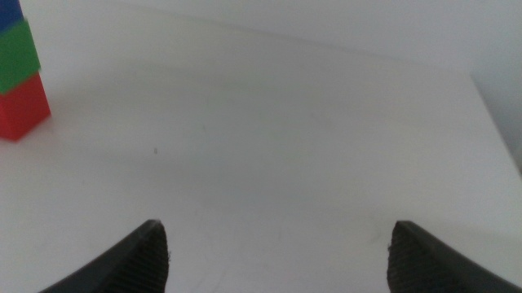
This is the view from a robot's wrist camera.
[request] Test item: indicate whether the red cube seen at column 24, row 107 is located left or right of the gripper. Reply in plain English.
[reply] Measured against the claw, the red cube seen at column 24, row 107 lies left.
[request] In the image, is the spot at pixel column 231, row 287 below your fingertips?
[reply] Yes.
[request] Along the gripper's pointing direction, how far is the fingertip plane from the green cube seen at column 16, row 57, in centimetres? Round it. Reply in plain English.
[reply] In the pointing direction, the distance still to close between the jaws and the green cube seen at column 16, row 57 is 22 centimetres.
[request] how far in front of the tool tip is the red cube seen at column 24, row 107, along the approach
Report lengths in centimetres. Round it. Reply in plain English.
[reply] For the fingertips to be even with the red cube seen at column 24, row 107, the arm must advance 23 centimetres.
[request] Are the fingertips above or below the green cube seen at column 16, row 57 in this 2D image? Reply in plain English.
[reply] In the 2D image, the fingertips are below the green cube seen at column 16, row 57.
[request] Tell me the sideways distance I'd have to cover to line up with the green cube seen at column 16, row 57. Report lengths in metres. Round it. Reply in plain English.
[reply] With respect to the gripper tips, the lateral displacement of the green cube seen at column 16, row 57 is 0.22 metres to the left.
